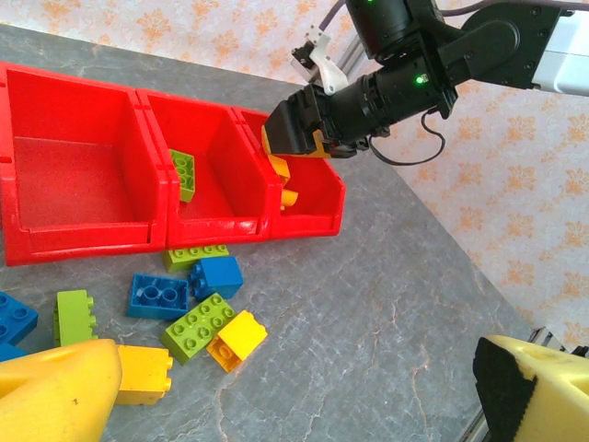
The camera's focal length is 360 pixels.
### which way do i move the gripper sideways to line up with the yellow square brick @ (242, 335)?
left

### In the photo, does the blue brick @ (156, 298) need to be moved right or left to come in line with the stationary gripper?
right

### From the camera's view, is the narrow lime green brick @ (190, 333) to the left of my hand?
yes

